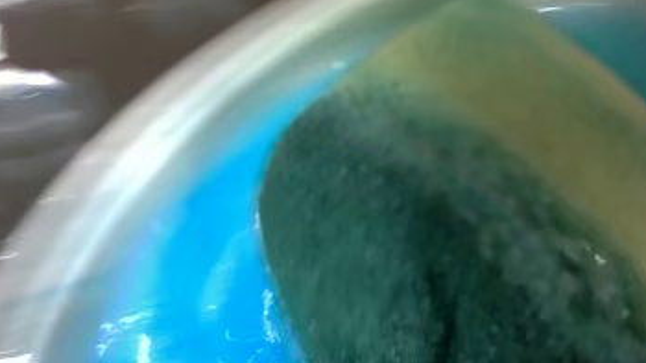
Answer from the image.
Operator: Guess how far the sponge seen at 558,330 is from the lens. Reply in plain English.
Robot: The estimated depth of the sponge seen at 558,330 from the camera is 9.1 centimeters.
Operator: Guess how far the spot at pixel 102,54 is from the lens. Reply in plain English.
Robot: The estimated depth of the spot at pixel 102,54 from the camera is 8.5 centimeters.
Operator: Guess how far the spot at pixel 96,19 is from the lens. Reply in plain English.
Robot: The estimated depth of the spot at pixel 96,19 from the camera is 8.3 centimeters.
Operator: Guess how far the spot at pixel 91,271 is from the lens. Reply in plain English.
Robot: The estimated depth of the spot at pixel 91,271 from the camera is 9.9 centimeters.
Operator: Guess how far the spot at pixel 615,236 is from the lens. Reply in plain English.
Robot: The estimated depth of the spot at pixel 615,236 from the camera is 9.5 centimeters.
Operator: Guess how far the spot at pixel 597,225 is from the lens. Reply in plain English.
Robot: The estimated depth of the spot at pixel 597,225 from the camera is 9.5 centimeters.
